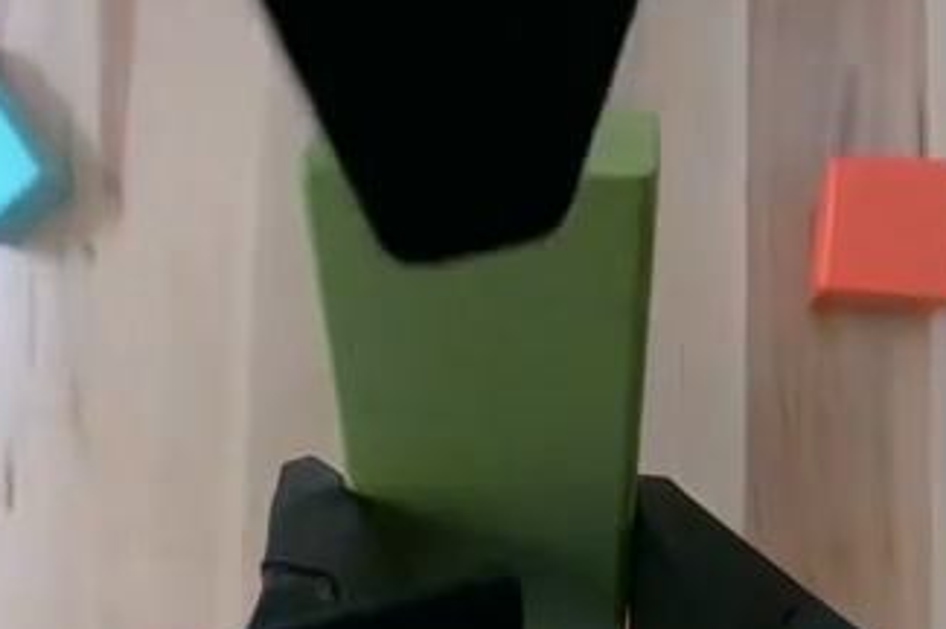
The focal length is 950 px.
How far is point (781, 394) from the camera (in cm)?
22.8
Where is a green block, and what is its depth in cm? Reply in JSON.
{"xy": [478, 400], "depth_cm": 8.4}
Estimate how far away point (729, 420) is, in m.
0.230
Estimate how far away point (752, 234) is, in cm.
23.3
